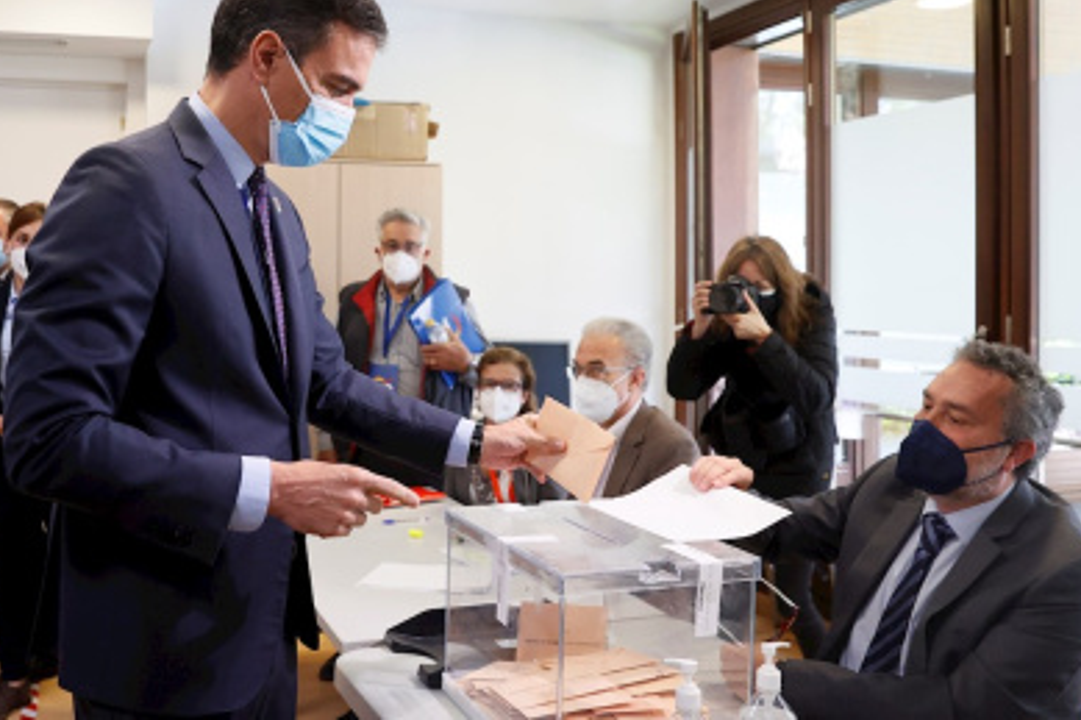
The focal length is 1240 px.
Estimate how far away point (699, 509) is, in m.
1.783
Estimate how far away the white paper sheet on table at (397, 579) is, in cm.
274.2
